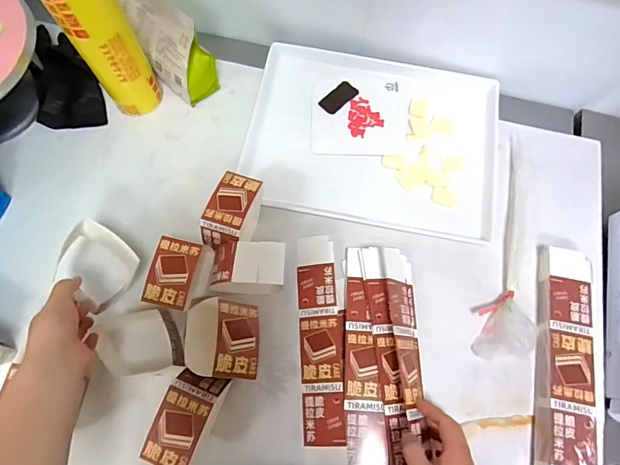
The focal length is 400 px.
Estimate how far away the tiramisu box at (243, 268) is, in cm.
58.7
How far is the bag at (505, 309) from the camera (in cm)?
63.0
